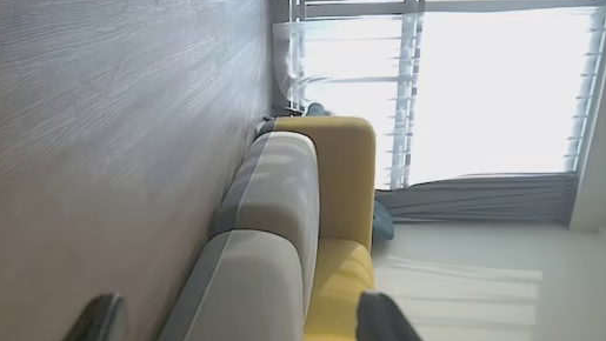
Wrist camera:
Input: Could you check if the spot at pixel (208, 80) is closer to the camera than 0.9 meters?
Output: no
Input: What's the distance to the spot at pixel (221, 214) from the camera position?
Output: 2.065 meters
